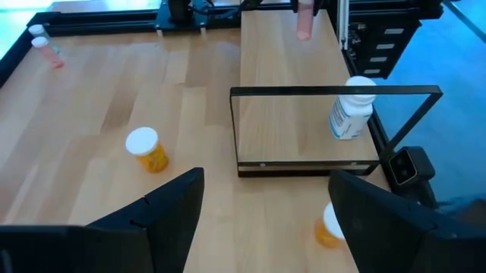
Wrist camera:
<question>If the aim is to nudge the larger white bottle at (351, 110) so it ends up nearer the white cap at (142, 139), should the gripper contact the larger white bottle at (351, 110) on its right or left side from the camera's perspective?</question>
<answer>right</answer>
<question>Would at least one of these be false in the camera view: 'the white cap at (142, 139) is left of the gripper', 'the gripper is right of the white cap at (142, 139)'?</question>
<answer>no</answer>
